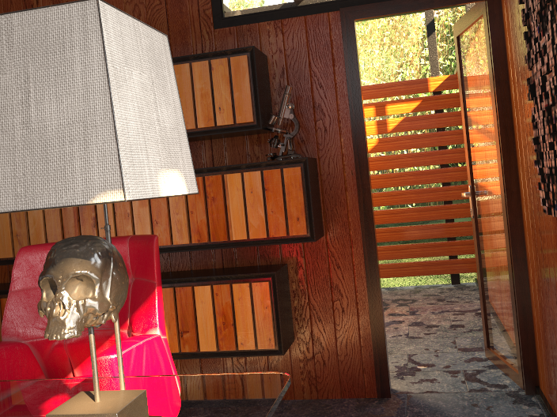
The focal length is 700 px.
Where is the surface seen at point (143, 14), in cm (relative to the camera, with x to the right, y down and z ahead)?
(-71, -102, 363)

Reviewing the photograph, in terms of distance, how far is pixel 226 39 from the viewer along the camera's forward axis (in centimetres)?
356

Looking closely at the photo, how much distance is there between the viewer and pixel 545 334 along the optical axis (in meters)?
3.02

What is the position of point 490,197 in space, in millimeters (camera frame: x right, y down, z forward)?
(1092, -61, 3666)

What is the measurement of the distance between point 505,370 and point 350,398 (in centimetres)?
84

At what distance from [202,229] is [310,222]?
509mm

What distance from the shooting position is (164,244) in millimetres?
3342

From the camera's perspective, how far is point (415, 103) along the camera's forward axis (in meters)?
6.56

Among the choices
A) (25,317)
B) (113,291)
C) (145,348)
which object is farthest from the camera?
(25,317)

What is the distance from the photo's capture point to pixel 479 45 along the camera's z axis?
3.57 meters

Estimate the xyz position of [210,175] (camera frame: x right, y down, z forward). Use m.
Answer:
(-0.32, -0.16, 3.31)

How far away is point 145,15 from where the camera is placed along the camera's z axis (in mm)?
3630

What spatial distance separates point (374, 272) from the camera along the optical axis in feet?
11.4

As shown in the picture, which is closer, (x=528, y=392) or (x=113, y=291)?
(x=113, y=291)

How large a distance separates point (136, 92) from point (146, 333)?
4.99 ft

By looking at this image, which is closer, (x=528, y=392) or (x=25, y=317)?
(x=25, y=317)

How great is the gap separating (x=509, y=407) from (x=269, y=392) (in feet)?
6.59

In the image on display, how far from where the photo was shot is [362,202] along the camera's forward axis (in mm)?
3463

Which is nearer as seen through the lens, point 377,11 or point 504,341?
point 377,11

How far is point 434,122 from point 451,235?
1.06m

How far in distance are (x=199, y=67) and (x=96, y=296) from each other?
92.7 inches

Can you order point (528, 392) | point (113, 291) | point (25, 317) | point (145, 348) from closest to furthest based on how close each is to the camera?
point (113, 291) → point (145, 348) → point (25, 317) → point (528, 392)

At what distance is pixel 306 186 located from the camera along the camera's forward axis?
10.6ft
